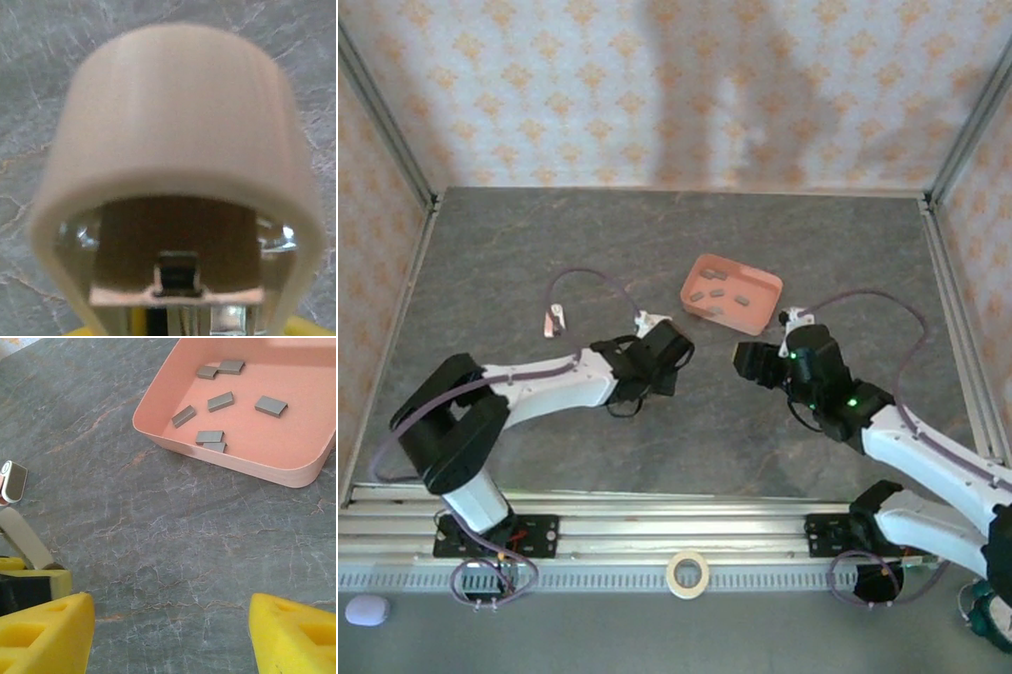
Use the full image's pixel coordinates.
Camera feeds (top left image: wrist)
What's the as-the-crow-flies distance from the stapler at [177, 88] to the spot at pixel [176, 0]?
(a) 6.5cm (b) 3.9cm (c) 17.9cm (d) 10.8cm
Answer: d
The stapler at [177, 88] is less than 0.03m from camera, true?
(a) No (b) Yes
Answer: a
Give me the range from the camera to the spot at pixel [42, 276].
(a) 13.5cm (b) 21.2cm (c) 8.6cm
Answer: a
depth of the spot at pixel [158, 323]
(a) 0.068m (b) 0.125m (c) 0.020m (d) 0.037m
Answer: a
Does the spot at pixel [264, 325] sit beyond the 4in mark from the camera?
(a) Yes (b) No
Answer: b
